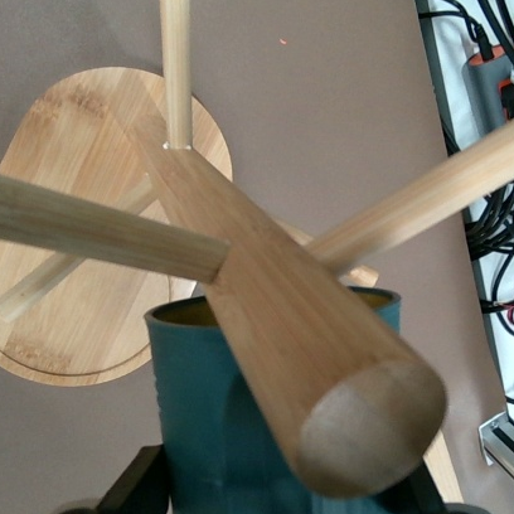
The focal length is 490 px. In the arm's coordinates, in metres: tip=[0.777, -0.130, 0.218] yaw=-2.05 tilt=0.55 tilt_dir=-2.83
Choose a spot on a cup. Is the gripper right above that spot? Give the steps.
Cup: at (234, 485)
Where the gripper would land: (172, 262)
Offset right in the picture ≈ -0.022 m (as if seen from straight overhead; perspective puts the point's pixel right of the landing spot)
Offset up in the picture ≈ 0.045 m (as if seen from straight overhead; perspective puts the point's pixel below the landing spot)
Picture right, in the arm's axes = (cos(yaw), sin(yaw)) = (cos(-2.05), sin(-2.05)) = (-0.461, -0.887)
Picture up, in the arm's axes = (-sin(yaw), cos(yaw)) = (0.887, -0.461)
Move = offset right × picture right + offset up × picture up = -0.022 × (-0.461, -0.887) + 0.045 × (0.887, -0.461) = (0.050, -0.001) m
Goal = tip + move = (0.777, -0.130) + (0.050, -0.001) = (0.827, -0.131) m
Distance to move = √(0.050² + (-0.001)²) = 0.050 m
Lined up (within 0.02 m)? 0.050 ≥ 0.02, so no
